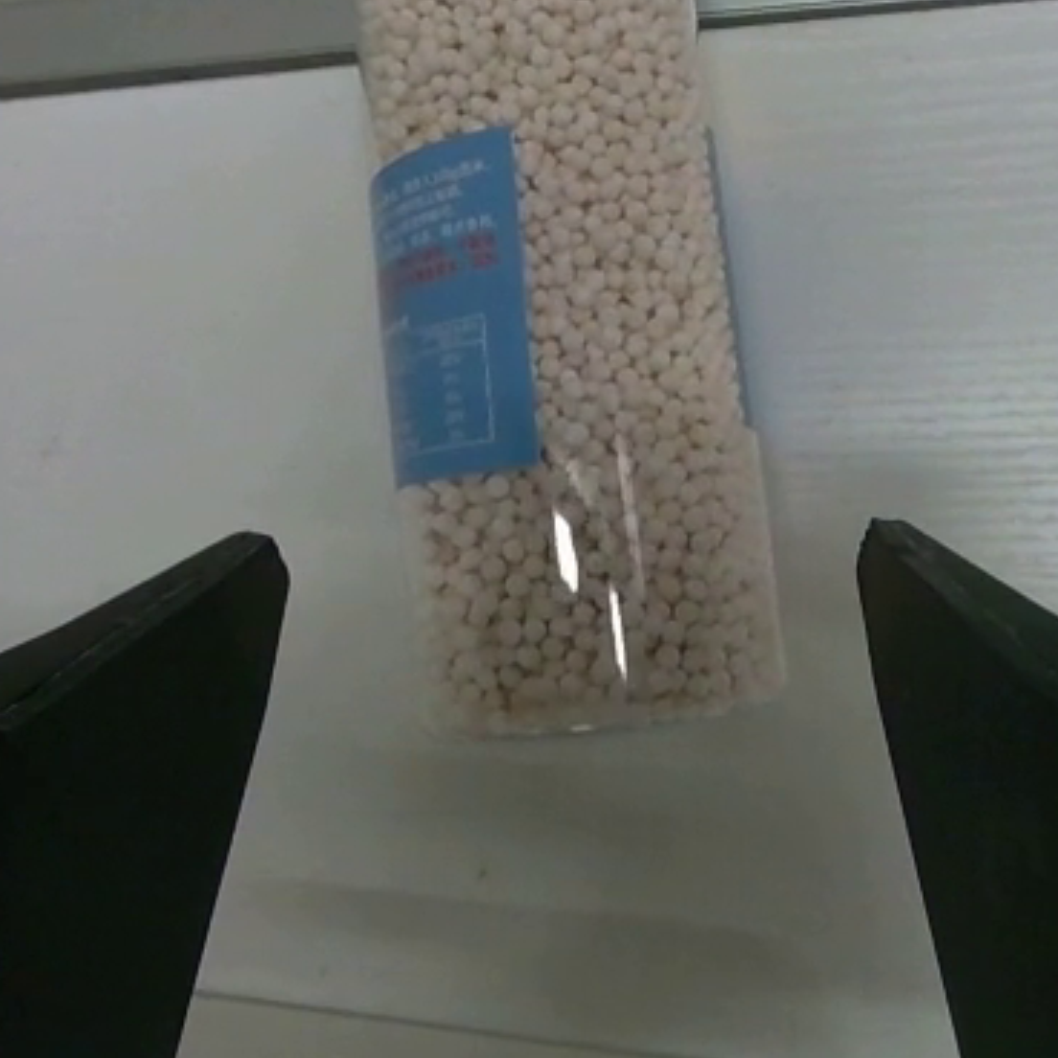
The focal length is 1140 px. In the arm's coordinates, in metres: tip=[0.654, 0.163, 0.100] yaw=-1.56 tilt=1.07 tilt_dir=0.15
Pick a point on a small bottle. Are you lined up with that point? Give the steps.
Small bottle: pixel (579, 455)
Going straight down, the gripper lands at: (589, 557)
Offset right in the picture ≈ -0.001 m
Offset up in the picture ≈ 0.014 m
Picture right, in the arm's axes = (cos(yaw), sin(yaw)) = (cos(-1.56), sin(-1.56)) = (0.011, -1.000)
Picture up, in the arm's axes = (-sin(yaw), cos(yaw)) = (1.000, 0.011)
Move = offset right × picture right + offset up × picture up = -0.001 × (0.011, -1.000) + 0.014 × (1.000, 0.011) = (0.014, 0.001) m
New position = tip + move = (0.654, 0.163) + (0.014, 0.001) = (0.668, 0.164) m
Distance to move = √(0.014² + 0.001²) = 0.014 m
Lined up (within 0.02 m)? 0.014 < 0.02, so yes
